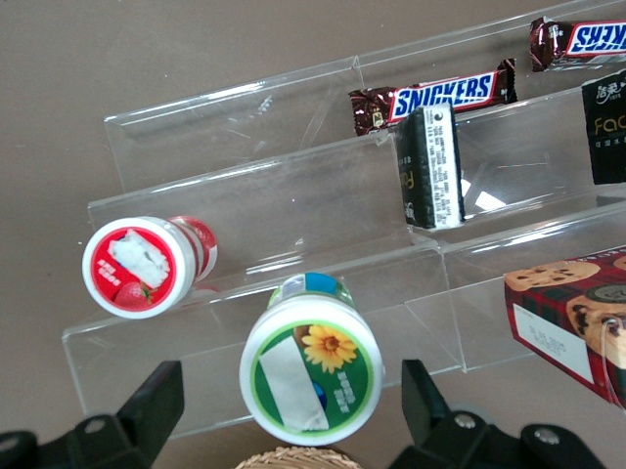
depth of the spot at pixel <290, 24> (centimeters) = 35.6
direct distance the spot at pixel <556, 323>–the spot at pixel <45, 409> (centimeters) = 45.5
closest between the spot at pixel <131, 319> and the spot at pixel <161, 57> = spot at pixel <131, 319>
straight-line distance the spot at pixel <290, 24> to the spot at pixel <131, 319> (centimeters) = 29.6
